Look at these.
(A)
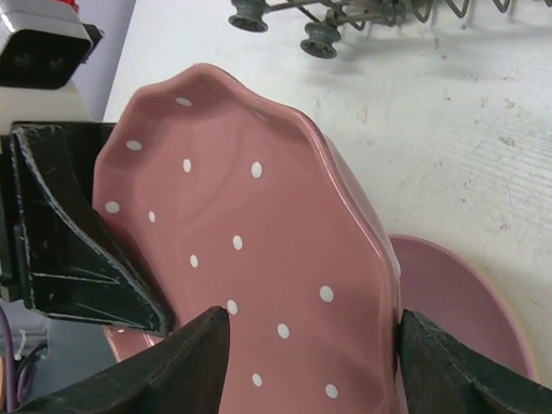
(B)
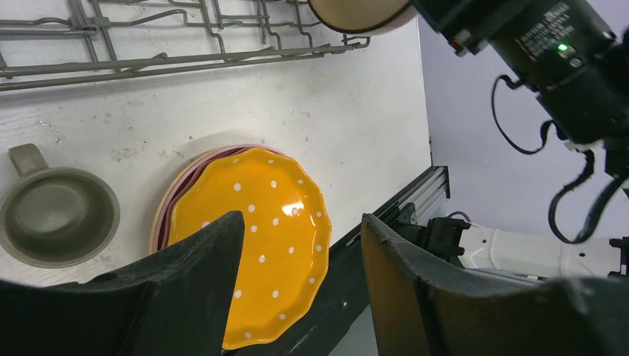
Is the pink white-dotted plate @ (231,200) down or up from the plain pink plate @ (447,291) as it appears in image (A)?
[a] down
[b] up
[b] up
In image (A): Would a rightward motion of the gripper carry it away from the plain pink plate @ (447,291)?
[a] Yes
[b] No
[b] No
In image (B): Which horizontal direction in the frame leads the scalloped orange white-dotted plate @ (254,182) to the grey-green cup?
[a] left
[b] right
[a] left
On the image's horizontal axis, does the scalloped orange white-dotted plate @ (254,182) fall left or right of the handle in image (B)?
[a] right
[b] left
[a] right
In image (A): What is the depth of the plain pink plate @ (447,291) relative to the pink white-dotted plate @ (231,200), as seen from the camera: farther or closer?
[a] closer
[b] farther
[b] farther
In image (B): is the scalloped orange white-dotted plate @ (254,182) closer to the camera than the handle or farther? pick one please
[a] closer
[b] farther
[b] farther
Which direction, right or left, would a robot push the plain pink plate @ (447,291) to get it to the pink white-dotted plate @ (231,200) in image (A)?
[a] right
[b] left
[b] left
